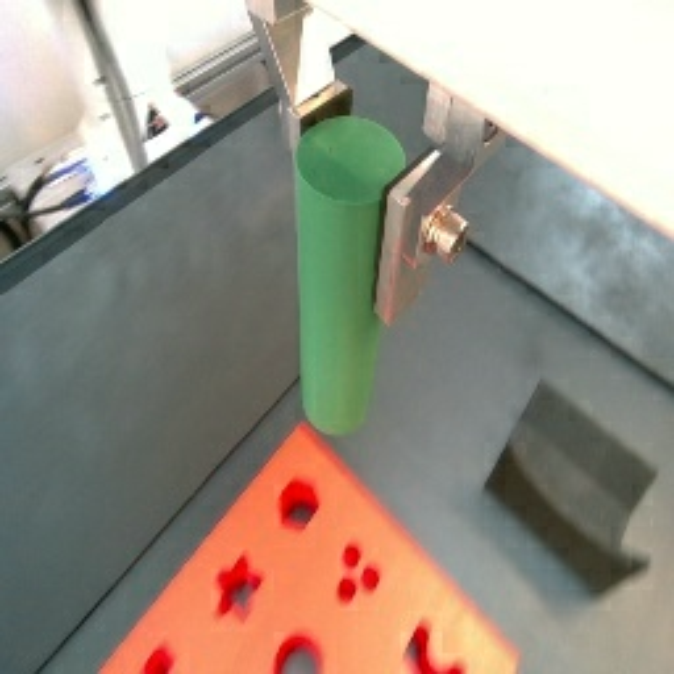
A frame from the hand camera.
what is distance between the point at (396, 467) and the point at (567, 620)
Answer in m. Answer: Somewhere around 0.179m.
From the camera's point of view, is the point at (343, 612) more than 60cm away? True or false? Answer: False
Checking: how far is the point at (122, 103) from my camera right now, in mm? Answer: That's 465mm.
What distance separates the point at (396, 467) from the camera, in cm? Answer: The depth is 42.9cm.
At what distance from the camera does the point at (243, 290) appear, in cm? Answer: I'd say 43.5cm.
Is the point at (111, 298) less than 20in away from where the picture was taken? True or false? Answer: True
